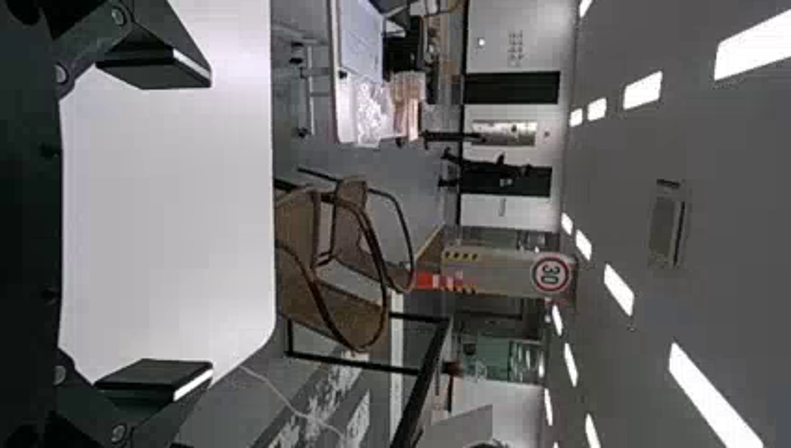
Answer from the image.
[request] Confirm or deny: the round sign is wider than 0.9m. Answer in JSON.
[reply] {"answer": false}
[request] What's the z-distance of the round sign from the camera (metres)? Answer in JSON.
[reply] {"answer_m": 4.70}
